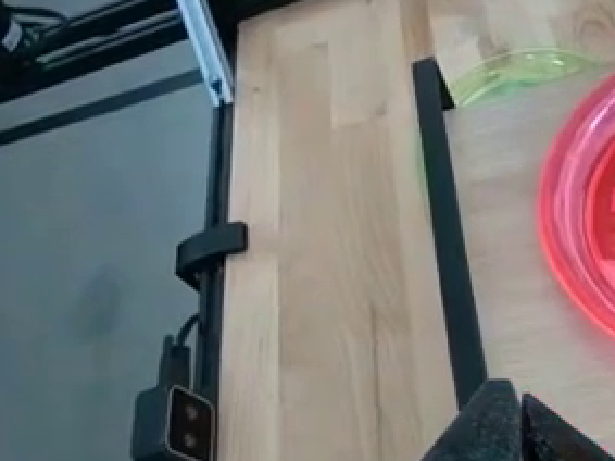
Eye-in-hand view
The scene depth at the spot at pixel (1, 418) is 171 centimeters.
The spot at pixel (613, 296) is at a depth of 24 centimeters.
In camera coordinates, the spot at pixel (16, 248) has a depth of 203 centimeters.
The straight-line distance between the spot at pixel (285, 205) and the spot at pixel (16, 248) is 166 centimeters.
Of the spot at pixel (79, 420) and the spot at pixel (153, 72), nearest the camera position is the spot at pixel (79, 420).
Straight-line distance, the spot at pixel (613, 296) to the spot at pixel (153, 72): 213 centimeters.
Of the two, the spot at pixel (61, 9) and the spot at pixel (285, 205), the farther is the spot at pixel (61, 9).
